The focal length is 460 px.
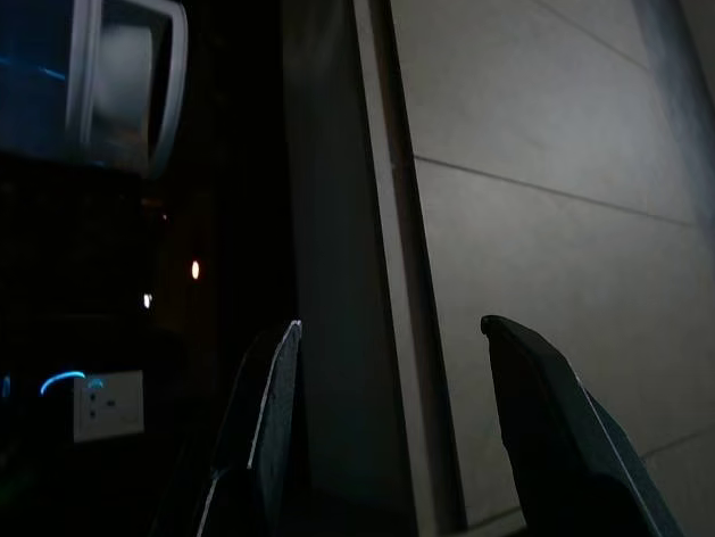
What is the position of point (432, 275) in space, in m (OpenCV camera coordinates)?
(0.097, 0.008, 0.594)

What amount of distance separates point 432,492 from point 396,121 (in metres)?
0.503

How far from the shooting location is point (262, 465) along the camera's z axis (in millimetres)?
69

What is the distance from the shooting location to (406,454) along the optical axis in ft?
1.729

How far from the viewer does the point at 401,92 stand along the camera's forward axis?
2.307 ft

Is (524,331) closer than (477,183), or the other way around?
(524,331)

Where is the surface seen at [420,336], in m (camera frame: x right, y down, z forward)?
(0.078, 0.083, 0.572)

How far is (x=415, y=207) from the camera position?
63.7cm

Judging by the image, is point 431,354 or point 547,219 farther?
point 547,219

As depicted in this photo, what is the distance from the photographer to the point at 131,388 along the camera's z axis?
0.661 meters

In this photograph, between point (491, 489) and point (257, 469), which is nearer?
point (257, 469)

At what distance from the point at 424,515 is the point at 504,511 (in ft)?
0.354

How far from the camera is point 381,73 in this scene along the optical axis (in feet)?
2.306

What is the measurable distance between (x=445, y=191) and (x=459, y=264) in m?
0.114

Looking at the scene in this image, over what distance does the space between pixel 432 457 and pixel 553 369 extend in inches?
19.66

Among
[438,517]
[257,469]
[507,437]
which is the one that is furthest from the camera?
[438,517]

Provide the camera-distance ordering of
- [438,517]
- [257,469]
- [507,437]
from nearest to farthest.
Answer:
[257,469]
[507,437]
[438,517]

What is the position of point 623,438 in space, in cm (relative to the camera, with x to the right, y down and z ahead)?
(4.0, 2.6, 7.0)

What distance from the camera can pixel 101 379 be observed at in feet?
2.120

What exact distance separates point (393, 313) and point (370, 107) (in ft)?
1.017

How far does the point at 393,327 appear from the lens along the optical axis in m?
0.558

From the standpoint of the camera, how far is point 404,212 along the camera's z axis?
0.628 metres

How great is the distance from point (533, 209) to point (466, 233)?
189mm
